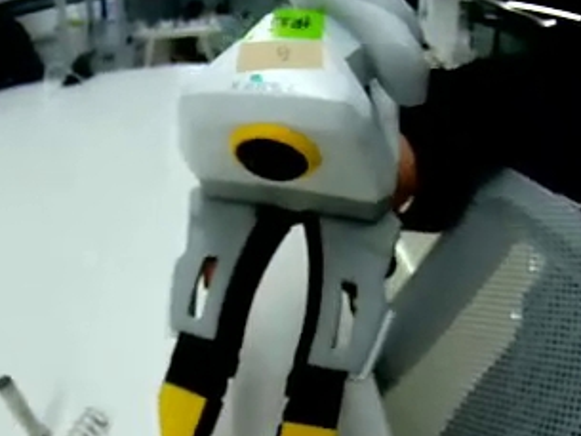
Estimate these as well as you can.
Question: Which is further off, the surface at (320,257) or the surface at (237,379)?
Answer: The surface at (237,379).

Question: depth from camera for the surface at (0,261)
Answer: 32.8 centimeters, roughly.

Question: How far does the surface at (300,0) lie from the point of view of this shot?
Answer: 12.7 centimeters or so.

Question: How far does the surface at (340,151) sit from the surface at (237,379)?
Answer: 18.6 centimeters or so.

Question: quick q: the surface at (4,18) farther from cam than the surface at (340,151)?
Answer: yes

